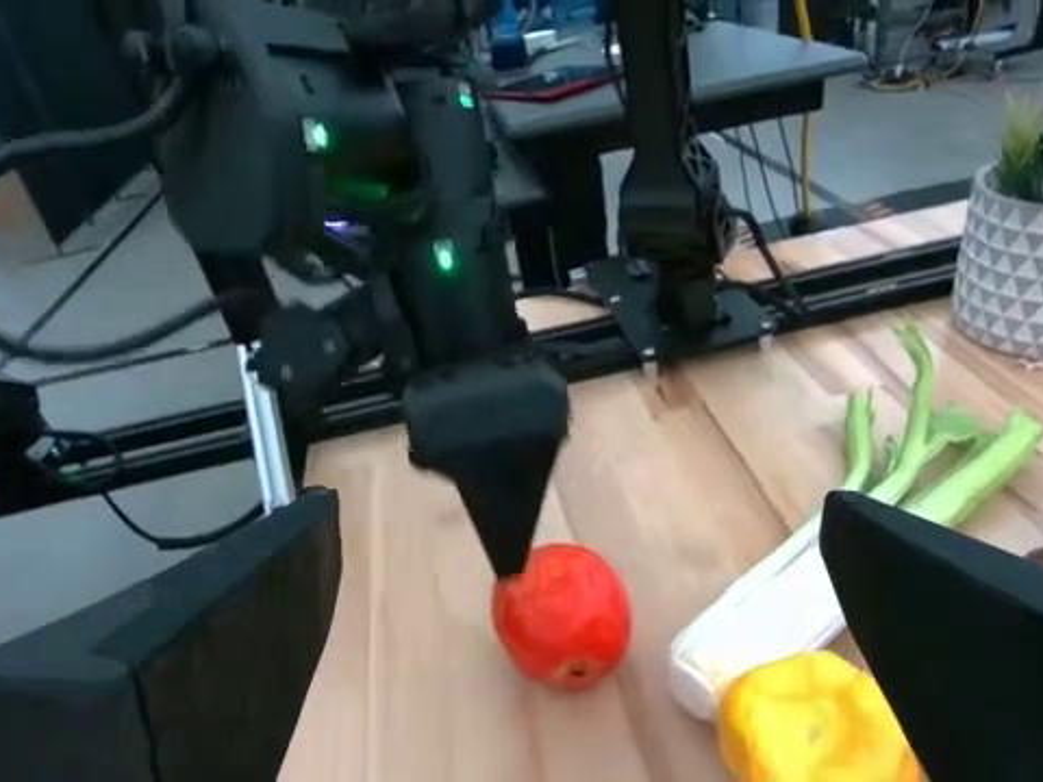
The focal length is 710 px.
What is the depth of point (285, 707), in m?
0.086
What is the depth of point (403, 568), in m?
0.478
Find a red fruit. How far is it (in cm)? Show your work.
Pixel: (559, 604)
Endpoints: (514, 664), (613, 572)
Apparent size = sqrt((613 - 514)^2 + (664 - 572)^2) = 135 px
Physical size: about 6.9 cm
Distance = focal length * physical size / apparent size = 710 * 6.9 / 135 = 36.3 cm
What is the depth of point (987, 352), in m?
0.573
